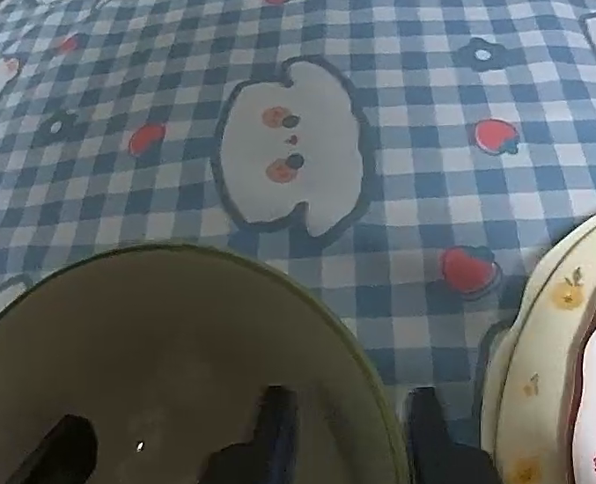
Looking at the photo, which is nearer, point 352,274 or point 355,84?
point 352,274

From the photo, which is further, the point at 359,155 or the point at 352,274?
the point at 359,155

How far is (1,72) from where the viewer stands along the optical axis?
36.5cm

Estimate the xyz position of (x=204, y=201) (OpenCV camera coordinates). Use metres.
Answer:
(-0.046, -0.020, 0.263)

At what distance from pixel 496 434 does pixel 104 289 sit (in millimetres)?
124

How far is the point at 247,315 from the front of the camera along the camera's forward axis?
0.131 m

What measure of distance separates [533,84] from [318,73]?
120mm

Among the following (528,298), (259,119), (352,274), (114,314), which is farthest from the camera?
(259,119)

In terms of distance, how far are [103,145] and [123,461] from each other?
0.656 ft

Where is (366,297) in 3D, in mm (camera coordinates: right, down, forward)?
(28, 23, 223)

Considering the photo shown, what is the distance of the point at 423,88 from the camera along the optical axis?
27.8cm

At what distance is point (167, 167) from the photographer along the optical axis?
278mm

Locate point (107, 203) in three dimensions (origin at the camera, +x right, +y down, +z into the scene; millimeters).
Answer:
(-101, -21, 275)

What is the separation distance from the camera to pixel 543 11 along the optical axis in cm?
29.6

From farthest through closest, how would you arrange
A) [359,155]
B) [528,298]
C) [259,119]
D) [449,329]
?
[259,119]
[359,155]
[449,329]
[528,298]

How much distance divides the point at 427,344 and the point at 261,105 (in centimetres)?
15.8

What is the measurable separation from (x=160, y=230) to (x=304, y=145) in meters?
0.082

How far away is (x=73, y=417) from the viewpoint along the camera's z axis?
0.139m

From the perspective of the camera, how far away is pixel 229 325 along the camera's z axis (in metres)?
0.137

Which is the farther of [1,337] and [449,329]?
[449,329]

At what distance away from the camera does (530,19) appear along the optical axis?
29.4cm

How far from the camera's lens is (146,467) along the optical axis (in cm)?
15.3

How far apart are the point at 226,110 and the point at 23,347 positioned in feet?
0.617
